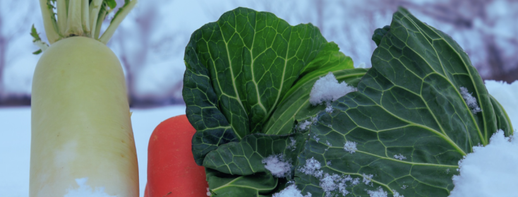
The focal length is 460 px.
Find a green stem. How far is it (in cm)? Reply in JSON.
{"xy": [100, 21], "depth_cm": 45.1}
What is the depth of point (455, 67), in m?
0.29
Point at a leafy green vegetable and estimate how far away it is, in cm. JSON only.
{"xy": [247, 73], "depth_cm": 34.1}
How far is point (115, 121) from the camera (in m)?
0.38
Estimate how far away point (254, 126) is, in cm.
35.2
